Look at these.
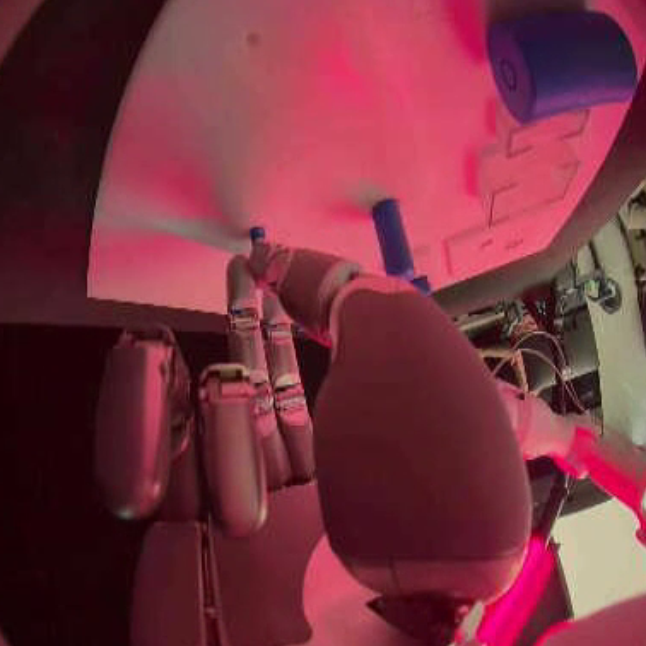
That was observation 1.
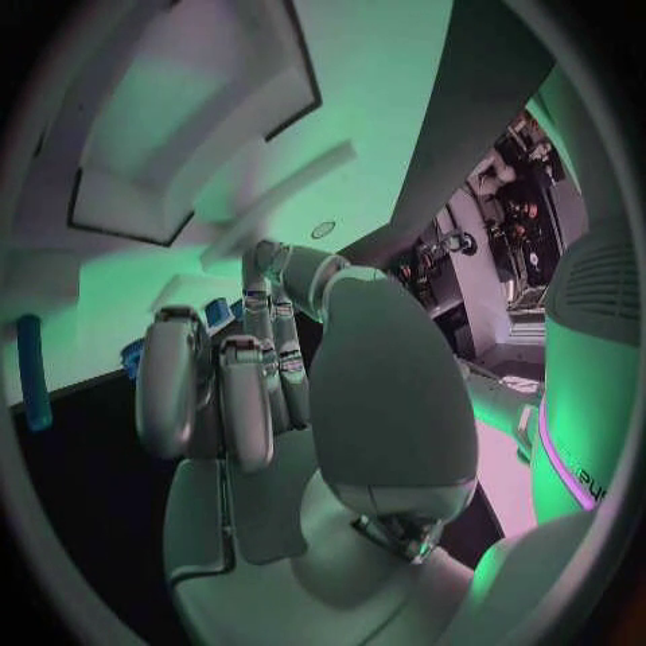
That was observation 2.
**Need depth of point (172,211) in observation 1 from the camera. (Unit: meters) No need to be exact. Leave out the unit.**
0.10

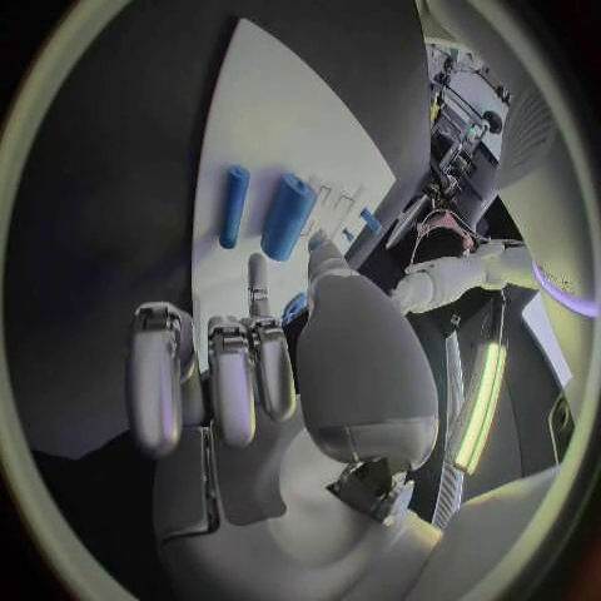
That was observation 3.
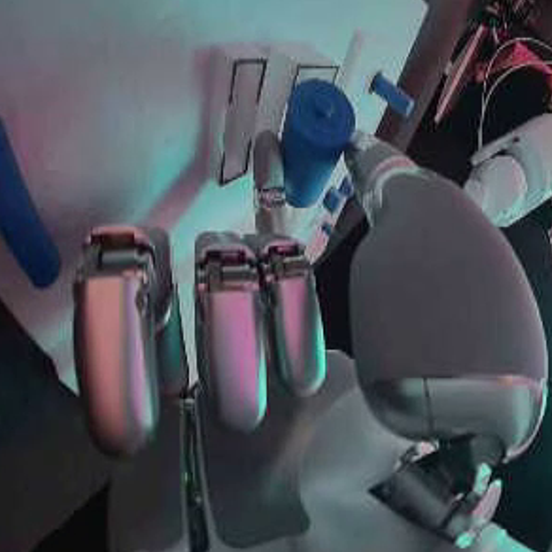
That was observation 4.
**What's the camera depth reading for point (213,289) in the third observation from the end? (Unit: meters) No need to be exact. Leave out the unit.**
0.14

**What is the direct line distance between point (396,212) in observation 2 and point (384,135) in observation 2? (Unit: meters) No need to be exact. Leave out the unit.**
0.15

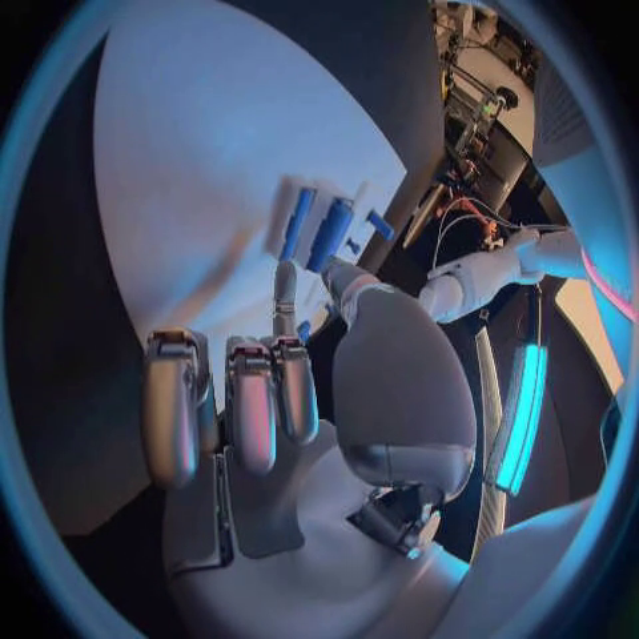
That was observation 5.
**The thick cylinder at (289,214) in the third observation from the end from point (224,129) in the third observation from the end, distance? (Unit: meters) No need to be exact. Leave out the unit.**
0.07

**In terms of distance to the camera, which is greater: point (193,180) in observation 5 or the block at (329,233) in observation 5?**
block at (329,233) in observation 5

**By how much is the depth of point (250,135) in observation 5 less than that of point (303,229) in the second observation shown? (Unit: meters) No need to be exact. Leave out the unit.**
0.06

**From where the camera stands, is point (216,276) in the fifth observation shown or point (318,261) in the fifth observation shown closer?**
point (216,276) in the fifth observation shown

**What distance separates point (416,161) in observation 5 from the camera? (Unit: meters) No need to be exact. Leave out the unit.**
0.27

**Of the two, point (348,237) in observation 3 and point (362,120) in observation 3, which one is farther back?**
point (348,237) in observation 3

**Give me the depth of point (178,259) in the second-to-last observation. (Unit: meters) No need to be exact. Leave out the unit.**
0.16

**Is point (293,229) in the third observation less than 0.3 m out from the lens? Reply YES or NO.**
YES

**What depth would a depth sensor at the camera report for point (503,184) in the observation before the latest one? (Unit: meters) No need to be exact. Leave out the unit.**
0.26

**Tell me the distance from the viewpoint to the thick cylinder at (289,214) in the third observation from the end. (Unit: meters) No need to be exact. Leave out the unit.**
0.13

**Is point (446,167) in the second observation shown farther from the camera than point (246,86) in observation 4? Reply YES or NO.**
YES

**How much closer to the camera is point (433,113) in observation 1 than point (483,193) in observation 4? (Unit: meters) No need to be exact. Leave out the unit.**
0.19

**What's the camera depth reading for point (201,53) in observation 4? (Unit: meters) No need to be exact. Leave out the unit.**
0.09

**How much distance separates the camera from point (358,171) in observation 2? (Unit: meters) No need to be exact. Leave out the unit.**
0.10

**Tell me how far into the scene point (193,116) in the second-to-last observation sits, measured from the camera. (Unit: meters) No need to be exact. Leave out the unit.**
0.10

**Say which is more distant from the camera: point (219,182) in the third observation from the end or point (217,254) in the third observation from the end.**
point (217,254) in the third observation from the end

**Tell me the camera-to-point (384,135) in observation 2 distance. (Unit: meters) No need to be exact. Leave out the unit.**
0.08

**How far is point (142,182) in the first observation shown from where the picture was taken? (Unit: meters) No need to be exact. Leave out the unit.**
0.08

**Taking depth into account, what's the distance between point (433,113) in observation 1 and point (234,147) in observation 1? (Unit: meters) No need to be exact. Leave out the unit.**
0.09

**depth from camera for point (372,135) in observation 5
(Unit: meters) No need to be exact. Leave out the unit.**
0.14

